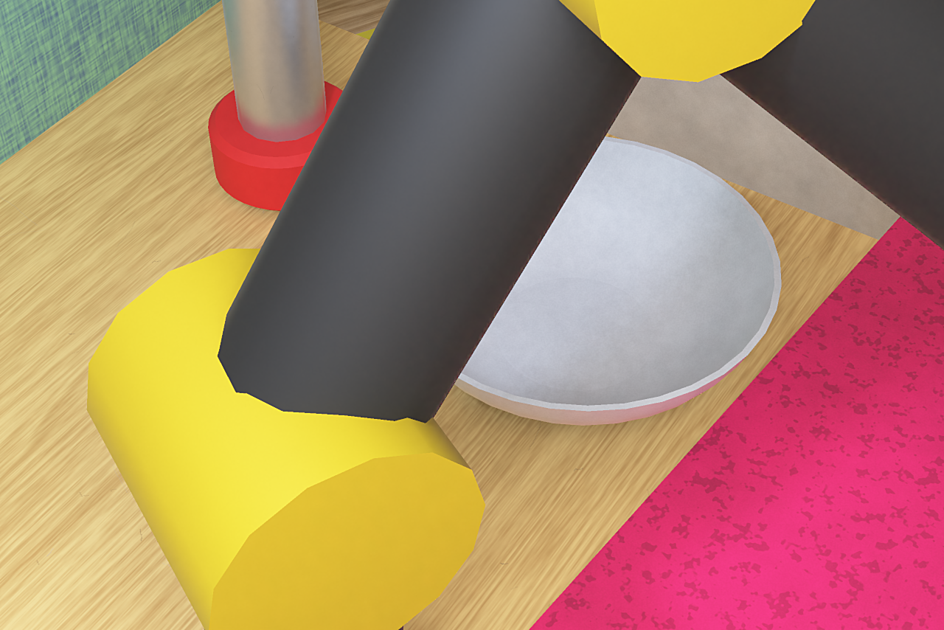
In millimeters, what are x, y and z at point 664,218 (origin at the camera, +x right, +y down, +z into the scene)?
(92, -46, 743)

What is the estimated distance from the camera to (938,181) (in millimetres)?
395

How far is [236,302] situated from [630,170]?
37.6 centimetres

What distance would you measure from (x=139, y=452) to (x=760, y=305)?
351mm

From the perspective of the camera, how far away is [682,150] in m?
1.223

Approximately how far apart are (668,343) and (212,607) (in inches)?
14.61

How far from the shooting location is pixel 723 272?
28.24 inches

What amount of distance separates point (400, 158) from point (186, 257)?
0.422m

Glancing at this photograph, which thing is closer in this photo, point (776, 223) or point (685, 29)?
point (685, 29)

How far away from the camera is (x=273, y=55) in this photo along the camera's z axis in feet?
2.403

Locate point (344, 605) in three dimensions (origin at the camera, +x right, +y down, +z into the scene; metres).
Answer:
(-0.033, 0.076, 0.409)

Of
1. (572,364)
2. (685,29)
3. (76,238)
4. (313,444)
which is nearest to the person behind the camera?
(685,29)

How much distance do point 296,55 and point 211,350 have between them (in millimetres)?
360

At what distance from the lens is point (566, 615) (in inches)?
24.15

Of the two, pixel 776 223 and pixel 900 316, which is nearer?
pixel 900 316

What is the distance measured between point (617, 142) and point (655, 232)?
1.84 inches

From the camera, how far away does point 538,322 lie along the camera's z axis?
72.4 centimetres

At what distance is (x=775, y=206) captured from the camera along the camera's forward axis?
2.579ft

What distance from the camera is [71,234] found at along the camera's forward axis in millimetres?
773

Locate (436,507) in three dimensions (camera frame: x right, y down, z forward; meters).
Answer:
(-0.009, 0.049, 0.402)

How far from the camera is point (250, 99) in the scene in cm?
75.4

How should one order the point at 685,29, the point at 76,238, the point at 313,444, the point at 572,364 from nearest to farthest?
the point at 685,29
the point at 313,444
the point at 572,364
the point at 76,238
